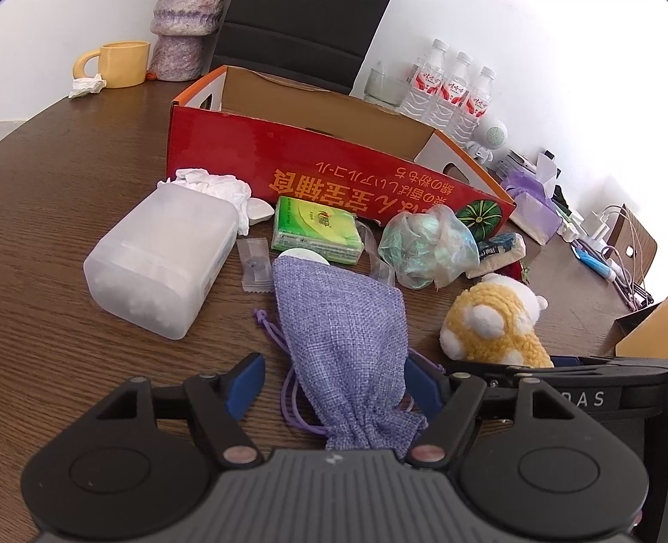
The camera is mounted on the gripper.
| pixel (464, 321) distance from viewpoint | 7.8 in |
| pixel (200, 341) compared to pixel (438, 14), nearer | pixel (200, 341) |
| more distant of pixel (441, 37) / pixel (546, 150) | pixel (546, 150) |
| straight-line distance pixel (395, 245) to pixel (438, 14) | 23.3 in |
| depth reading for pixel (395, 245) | 9.7 in |
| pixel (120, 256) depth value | 5.2 in |
